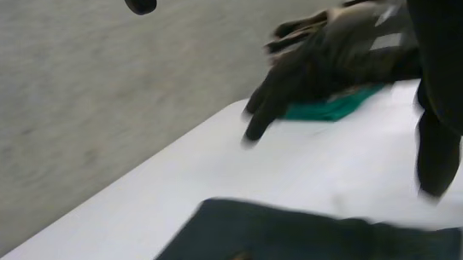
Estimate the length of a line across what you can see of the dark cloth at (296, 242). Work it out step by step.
Physical size ≈ 32.3 cm
Edges: (171, 242), (461, 242)
Size in the image = 461 - 171 = 290 px
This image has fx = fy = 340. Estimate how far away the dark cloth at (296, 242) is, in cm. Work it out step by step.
Distance = focal length * physical size / size in the image = 340 * 32.3 / 290 = 37.9 cm
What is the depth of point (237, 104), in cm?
96.7
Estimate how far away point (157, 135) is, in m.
0.790
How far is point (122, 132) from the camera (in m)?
0.721
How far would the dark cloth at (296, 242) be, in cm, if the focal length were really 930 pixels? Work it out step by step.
Distance = focal length * physical size / size in the image = 930 * 32.3 / 290 = 103.6 cm
